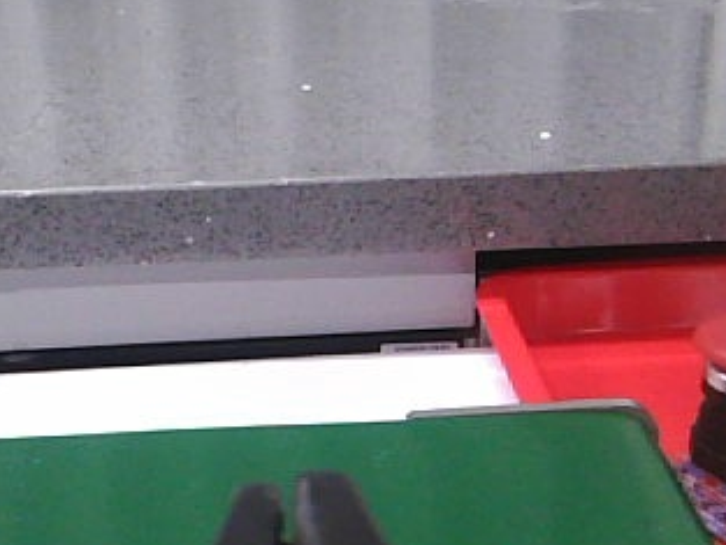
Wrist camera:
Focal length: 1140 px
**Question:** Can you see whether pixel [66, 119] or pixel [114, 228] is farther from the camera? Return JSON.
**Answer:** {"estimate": "pixel [66, 119]"}

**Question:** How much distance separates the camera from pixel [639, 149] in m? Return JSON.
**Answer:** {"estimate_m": 0.537}

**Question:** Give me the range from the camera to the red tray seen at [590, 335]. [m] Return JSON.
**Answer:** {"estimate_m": 0.557}

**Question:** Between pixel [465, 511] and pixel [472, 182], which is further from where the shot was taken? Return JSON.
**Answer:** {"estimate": "pixel [472, 182]"}

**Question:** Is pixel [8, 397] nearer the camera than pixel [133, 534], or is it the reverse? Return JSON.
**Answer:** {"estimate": "pixel [133, 534]"}

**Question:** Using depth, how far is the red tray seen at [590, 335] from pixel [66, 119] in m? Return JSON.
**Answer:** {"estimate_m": 0.292}

